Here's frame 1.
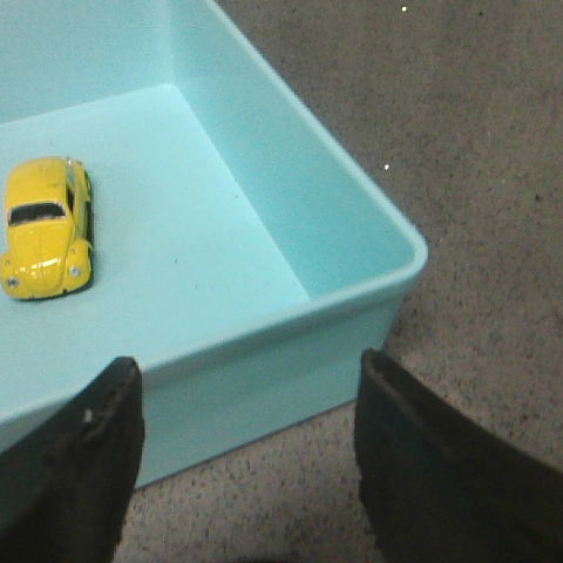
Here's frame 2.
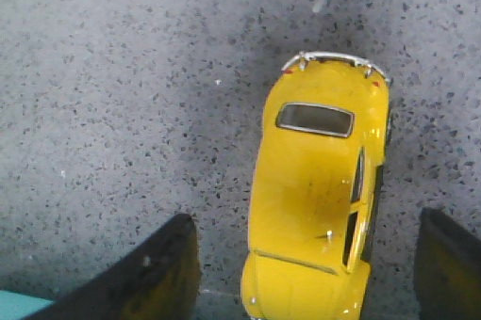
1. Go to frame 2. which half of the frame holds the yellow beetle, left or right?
right
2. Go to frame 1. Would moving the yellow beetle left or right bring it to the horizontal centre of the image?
right
